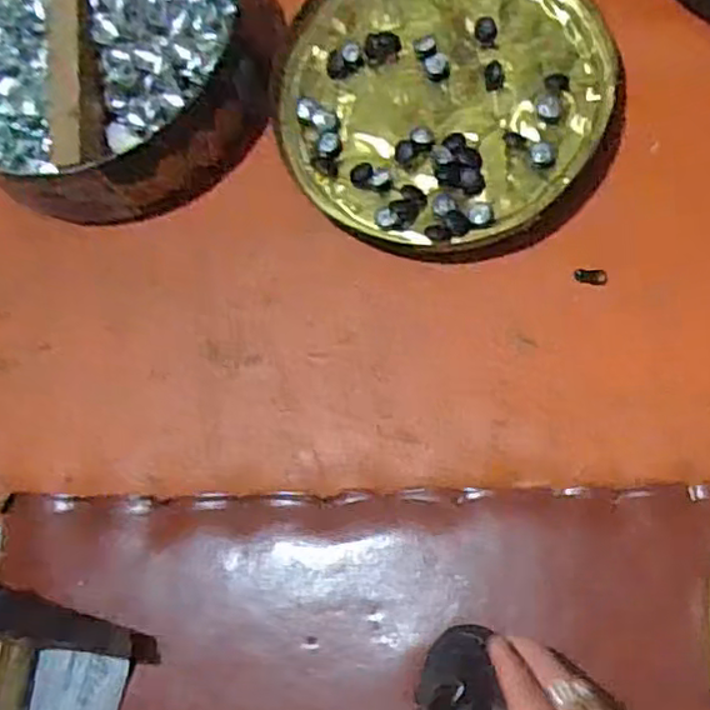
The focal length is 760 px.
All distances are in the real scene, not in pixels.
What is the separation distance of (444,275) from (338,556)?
8.78 inches

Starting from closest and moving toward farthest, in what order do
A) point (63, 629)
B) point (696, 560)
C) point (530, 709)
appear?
point (530, 709)
point (696, 560)
point (63, 629)

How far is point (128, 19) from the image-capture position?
66.9 cm

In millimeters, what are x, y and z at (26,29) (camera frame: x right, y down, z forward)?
(-231, -228, 682)

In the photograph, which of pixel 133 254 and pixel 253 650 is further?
pixel 133 254

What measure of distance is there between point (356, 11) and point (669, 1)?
0.246 m

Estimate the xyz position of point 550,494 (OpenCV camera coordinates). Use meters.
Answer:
(0.143, 0.101, 0.533)

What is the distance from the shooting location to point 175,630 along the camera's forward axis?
1.802 ft

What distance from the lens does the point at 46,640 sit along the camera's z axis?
0.559 meters

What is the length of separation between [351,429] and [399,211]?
0.563 feet

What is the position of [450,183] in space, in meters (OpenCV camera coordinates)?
(0.078, -0.127, 0.617)

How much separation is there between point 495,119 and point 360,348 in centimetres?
20.9

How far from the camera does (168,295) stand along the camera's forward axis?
64.5 centimetres

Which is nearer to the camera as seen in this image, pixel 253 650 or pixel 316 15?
pixel 253 650

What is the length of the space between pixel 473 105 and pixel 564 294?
0.170 m

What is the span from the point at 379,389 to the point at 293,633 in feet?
0.616

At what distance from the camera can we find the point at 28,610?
0.559m

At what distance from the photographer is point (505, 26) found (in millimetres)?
652

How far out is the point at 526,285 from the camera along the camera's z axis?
0.574 meters

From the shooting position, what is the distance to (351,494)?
56.7 cm

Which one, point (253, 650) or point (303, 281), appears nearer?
point (253, 650)

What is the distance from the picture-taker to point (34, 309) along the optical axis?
0.689 meters

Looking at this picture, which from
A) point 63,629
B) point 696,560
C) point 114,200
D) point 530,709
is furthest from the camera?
point 114,200
